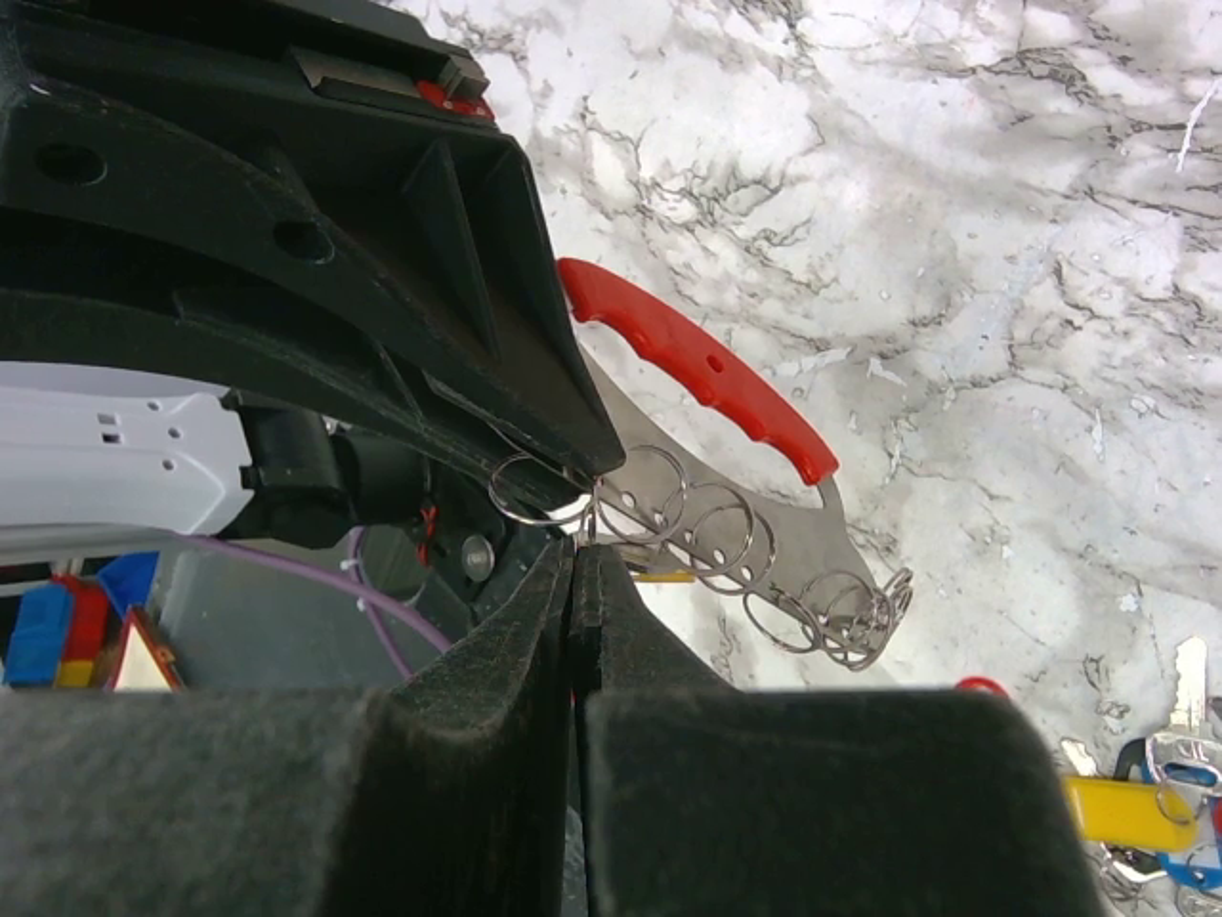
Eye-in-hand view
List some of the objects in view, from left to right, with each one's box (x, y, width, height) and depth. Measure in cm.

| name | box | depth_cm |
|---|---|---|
| blue plastic block | [4, 585, 69, 101] | 198.0 |
| red plastic block | [57, 577, 52, 86] | 205.8 |
| yellow plastic handle | [1062, 778, 135, 74] | 26.3 |
| silver key | [1146, 636, 76, 161] | 25.9 |

